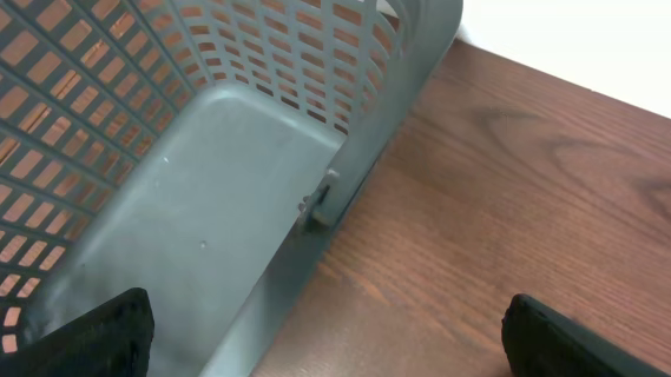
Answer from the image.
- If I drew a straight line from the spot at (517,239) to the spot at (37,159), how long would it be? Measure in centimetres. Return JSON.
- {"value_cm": 47.7}
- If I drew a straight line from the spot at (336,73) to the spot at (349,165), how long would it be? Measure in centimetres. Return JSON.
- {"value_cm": 20.8}
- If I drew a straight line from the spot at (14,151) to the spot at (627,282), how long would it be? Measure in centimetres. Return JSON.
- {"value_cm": 59.3}
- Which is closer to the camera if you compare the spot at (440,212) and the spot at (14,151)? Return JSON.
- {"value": "spot at (14,151)"}
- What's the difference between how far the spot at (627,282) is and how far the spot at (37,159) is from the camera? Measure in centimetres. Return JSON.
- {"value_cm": 8.2}
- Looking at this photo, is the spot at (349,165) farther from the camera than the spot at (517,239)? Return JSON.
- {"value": false}
